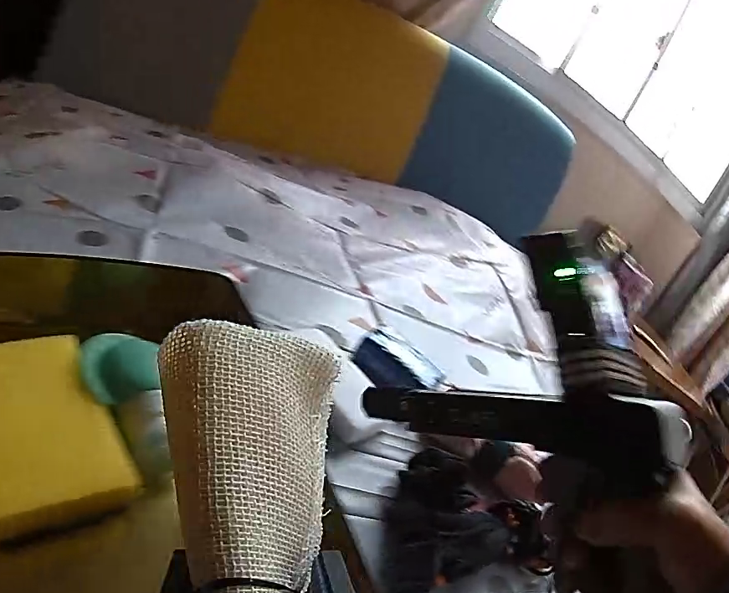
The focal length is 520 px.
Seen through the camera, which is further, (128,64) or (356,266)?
(128,64)

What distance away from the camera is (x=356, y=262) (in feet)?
2.10

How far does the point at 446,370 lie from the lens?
514mm

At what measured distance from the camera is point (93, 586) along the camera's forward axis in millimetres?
173

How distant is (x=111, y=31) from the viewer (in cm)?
81.5

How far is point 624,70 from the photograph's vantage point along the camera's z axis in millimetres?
1369

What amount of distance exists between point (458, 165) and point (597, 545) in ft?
3.07

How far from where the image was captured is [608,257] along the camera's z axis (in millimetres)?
1495

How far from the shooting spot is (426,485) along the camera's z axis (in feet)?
1.01

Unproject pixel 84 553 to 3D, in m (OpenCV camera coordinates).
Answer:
(-0.124, 0.111, 0.183)

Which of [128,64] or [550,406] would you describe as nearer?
[550,406]

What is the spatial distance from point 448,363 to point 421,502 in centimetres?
24.6

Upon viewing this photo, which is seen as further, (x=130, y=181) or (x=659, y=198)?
(x=659, y=198)

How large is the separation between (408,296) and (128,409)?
1.424 ft

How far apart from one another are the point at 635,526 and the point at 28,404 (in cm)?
27.5

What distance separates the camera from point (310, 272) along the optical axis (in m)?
0.55

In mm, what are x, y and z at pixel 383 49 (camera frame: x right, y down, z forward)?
(61, -499, 956)
